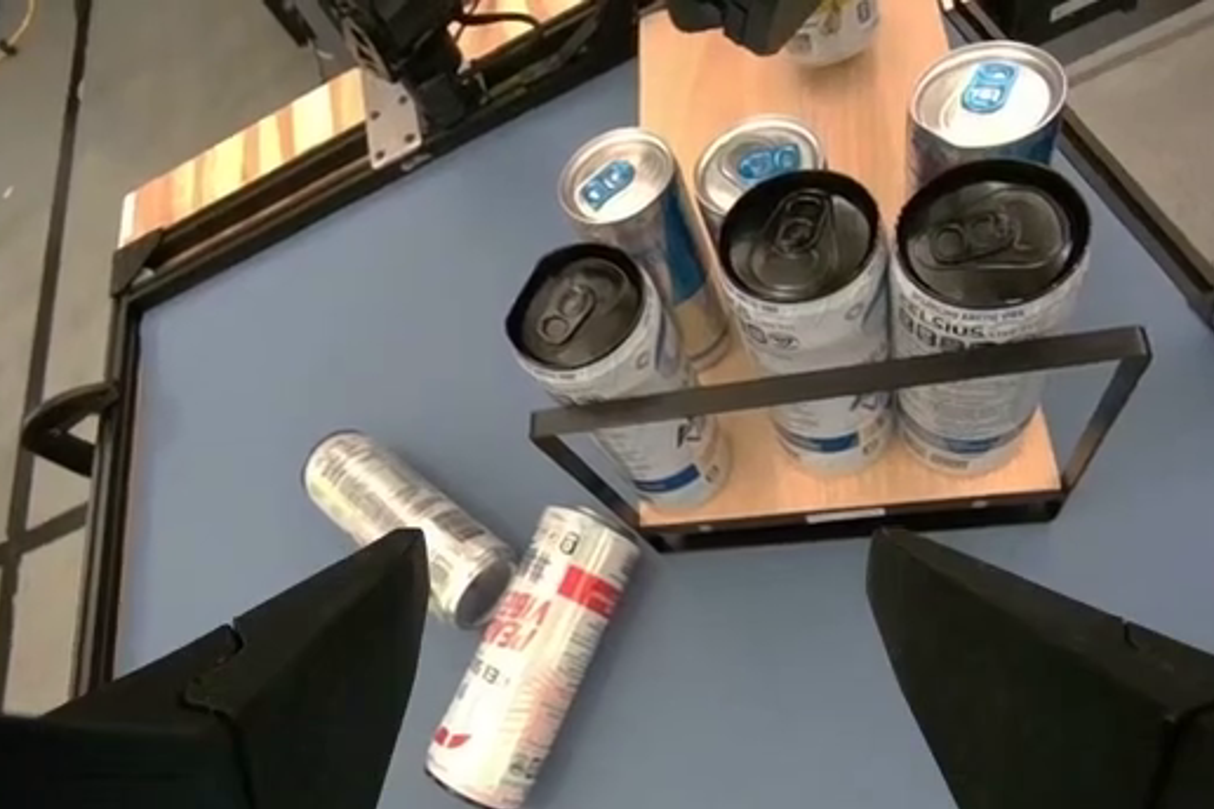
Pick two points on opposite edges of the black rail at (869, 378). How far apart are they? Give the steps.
Actual size ≈ 19.6 cm
Opposite edges: (531, 427), (1137, 340)
Apparent size = √((1137 − 531)² + (427 − 340)²) = 612 px
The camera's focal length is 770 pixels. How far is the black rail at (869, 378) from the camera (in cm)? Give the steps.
Distance from the camera = focal length × actual size ÷ apparent size = 770 × 19.6 ÷ 612 = 24.7 cm
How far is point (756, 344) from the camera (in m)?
0.279
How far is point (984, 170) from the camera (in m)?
0.243
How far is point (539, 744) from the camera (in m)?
0.391
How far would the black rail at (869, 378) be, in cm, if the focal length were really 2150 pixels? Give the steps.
Distance from the camera = focal length × actual size ÷ apparent size = 2150 × 19.6 ÷ 612 = 68.9 cm
